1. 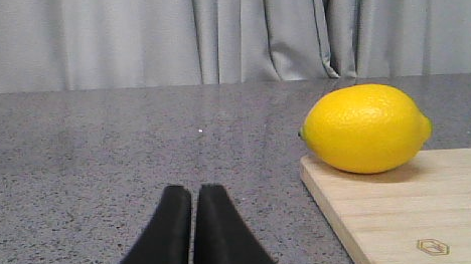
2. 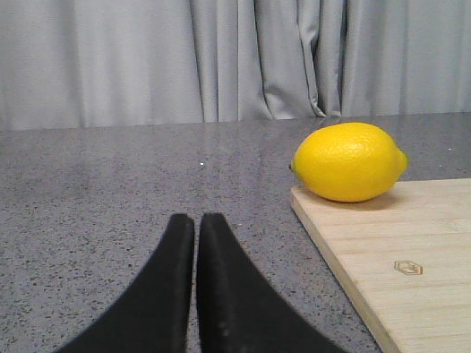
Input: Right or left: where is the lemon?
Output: right
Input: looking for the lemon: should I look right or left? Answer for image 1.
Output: right
